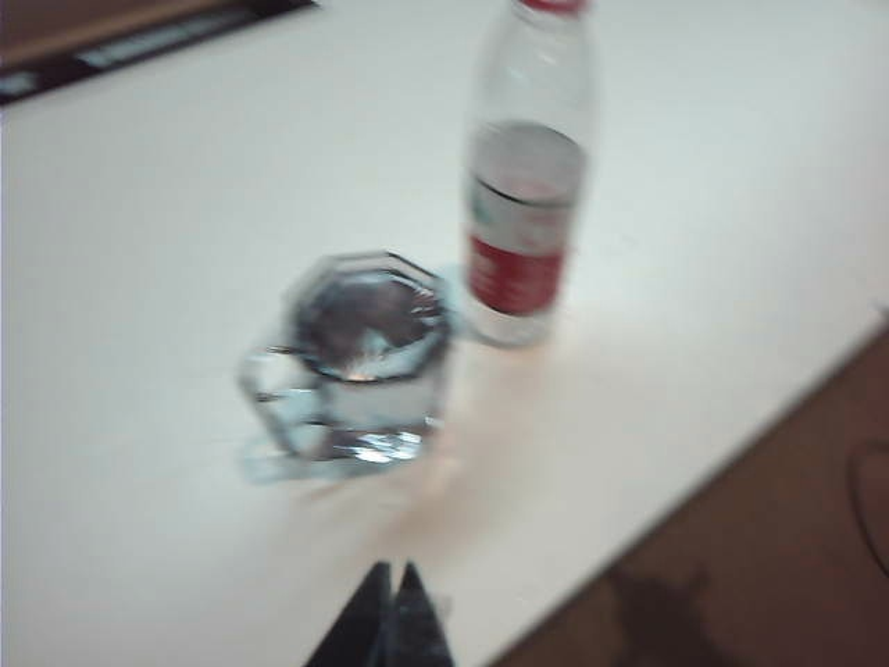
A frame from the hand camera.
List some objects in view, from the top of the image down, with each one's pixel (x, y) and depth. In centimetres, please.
plastic water bottle: [532, 121]; 29.7 cm
clear glass mug: [353, 368]; 30.0 cm

